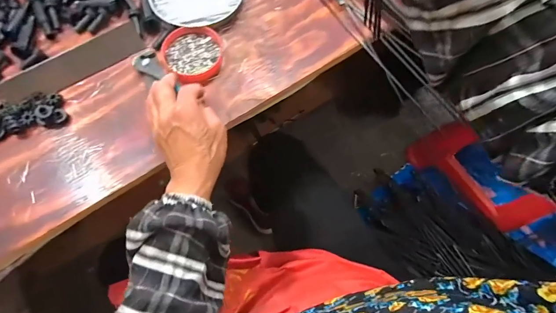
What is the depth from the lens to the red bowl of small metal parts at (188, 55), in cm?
42.2
